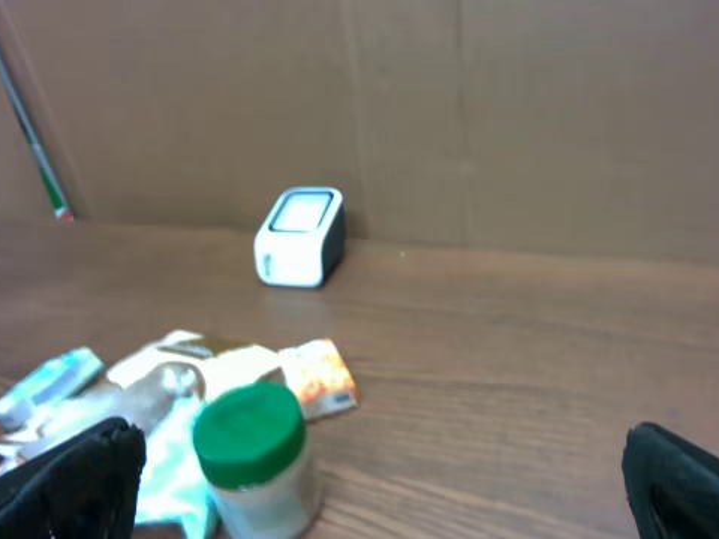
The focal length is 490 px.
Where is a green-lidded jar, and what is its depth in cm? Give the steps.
Position in the image: (252, 446)
Endpoints: (208, 482), (309, 448)
Size in the image = sqrt((309 - 208)^2 + (482 - 448)^2) = 107 px
Actual size ≈ 5.9 cm
Depth = focal length * actual size / size in the image = 490 * 5.9 / 107 = 27.0 cm
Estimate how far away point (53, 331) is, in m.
0.570
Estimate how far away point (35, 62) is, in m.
0.834
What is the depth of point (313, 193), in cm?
64.9
